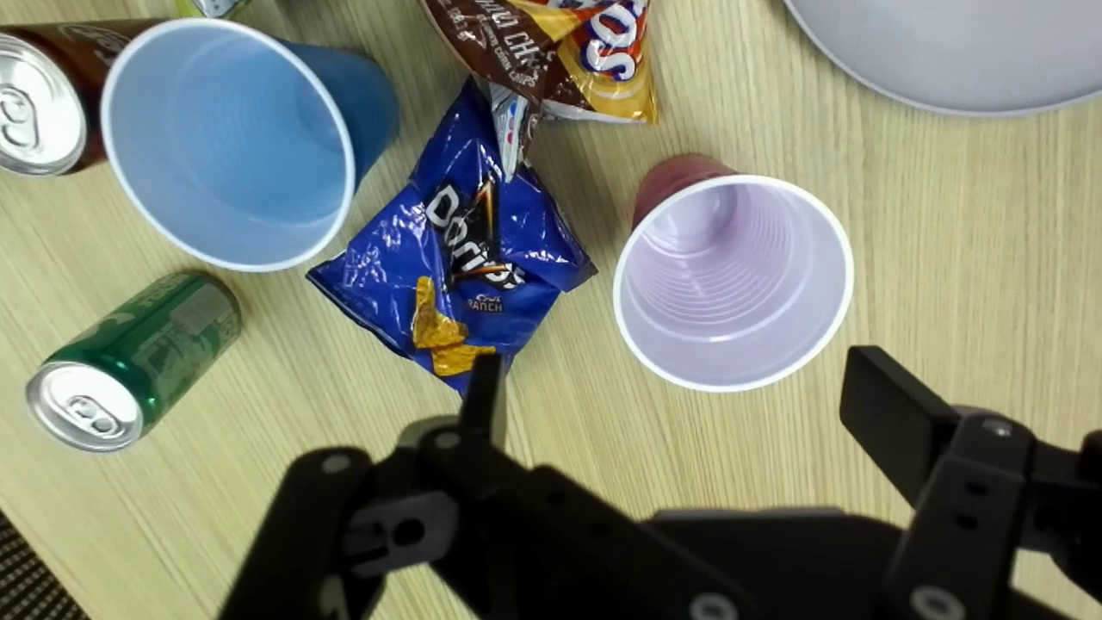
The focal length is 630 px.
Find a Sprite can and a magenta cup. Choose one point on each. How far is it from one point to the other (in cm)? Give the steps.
Sprite can: pixel (108, 384), depth ≈ 29.1 cm
Magenta cup: pixel (733, 287), depth ≈ 32.2 cm
Offset across the image ≈ 30.0 cm
Depth offset = 32.2 - 29.1 = 3.1 cm
Total distance = √(offset across the image² + depth offset²) = √(30.0² + 3.1²) = 30.2 cm
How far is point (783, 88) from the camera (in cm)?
32.6
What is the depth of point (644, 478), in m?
0.44
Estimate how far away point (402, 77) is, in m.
0.33
